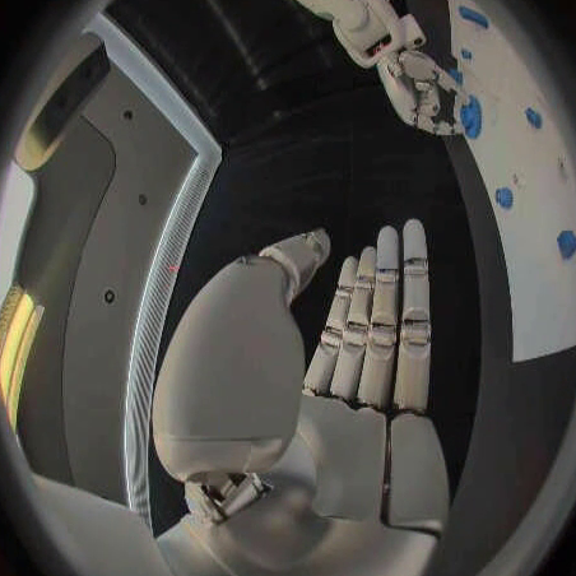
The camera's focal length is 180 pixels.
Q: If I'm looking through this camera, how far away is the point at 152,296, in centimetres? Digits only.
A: 84.4
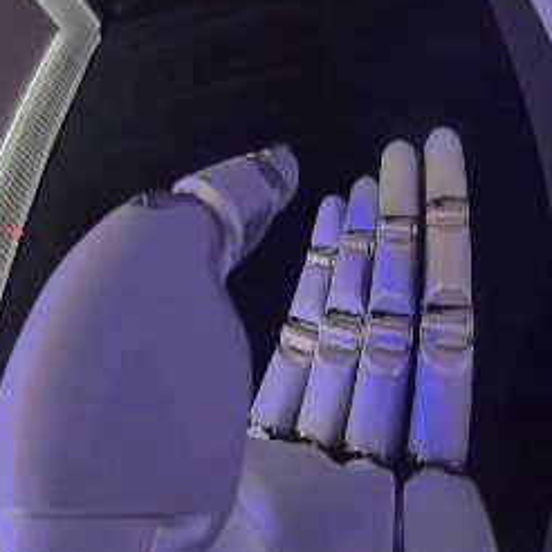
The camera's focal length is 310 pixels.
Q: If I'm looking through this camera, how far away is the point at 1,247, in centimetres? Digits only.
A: 73.7
